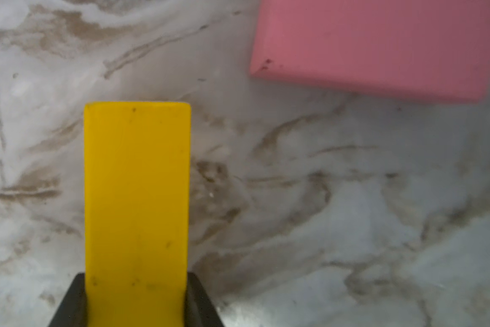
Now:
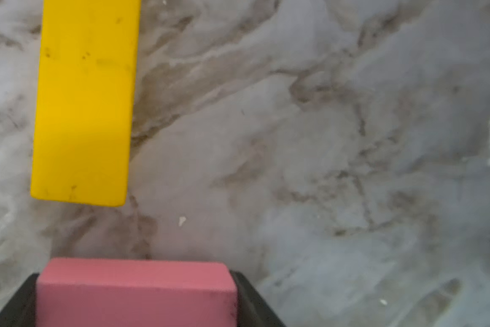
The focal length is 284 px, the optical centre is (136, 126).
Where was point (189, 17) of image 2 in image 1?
[237, 209]
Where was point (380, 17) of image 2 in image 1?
[446, 211]
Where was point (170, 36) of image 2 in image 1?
[218, 228]
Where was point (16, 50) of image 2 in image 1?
[75, 237]
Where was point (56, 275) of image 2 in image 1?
out of view
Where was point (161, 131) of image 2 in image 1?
hidden
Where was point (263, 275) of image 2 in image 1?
out of view
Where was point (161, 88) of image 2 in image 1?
[211, 275]
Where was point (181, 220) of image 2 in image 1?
out of view
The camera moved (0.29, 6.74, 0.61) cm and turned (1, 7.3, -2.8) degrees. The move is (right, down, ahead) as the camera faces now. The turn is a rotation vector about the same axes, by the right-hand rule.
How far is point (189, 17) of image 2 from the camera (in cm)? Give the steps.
Match in image 1: (237, 209)
Lens distortion: small, but non-square pixels can throw off triangulation
Depth by eye ≈ 10.0 cm
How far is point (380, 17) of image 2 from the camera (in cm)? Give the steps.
Match in image 1: (446, 211)
Lens distortion: small, but non-square pixels can throw off triangulation
Depth by eye ≈ 9.8 cm
